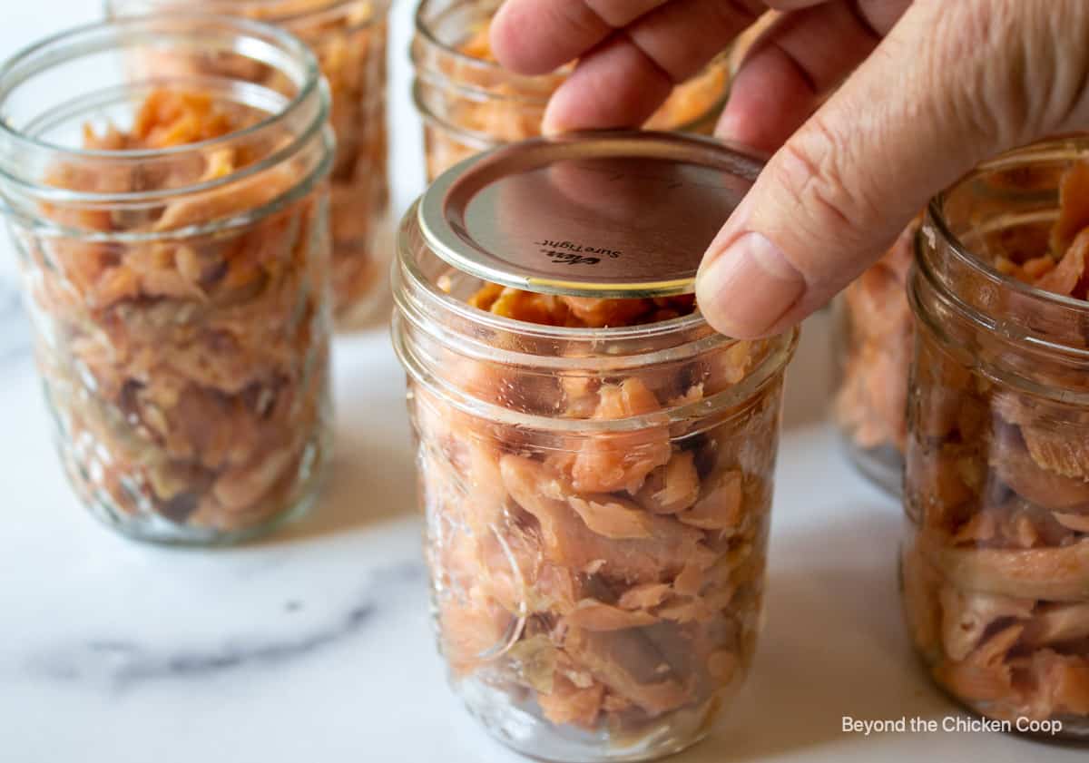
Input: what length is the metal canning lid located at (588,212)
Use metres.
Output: 0.065 metres
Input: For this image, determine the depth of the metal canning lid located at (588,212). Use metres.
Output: 0.385 metres
